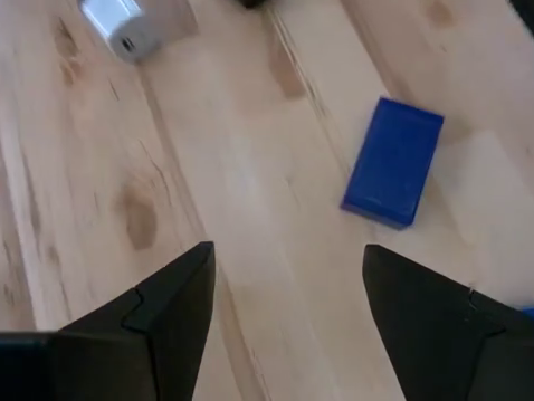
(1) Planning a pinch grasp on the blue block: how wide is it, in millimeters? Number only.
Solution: 34
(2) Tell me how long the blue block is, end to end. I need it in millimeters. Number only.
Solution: 62
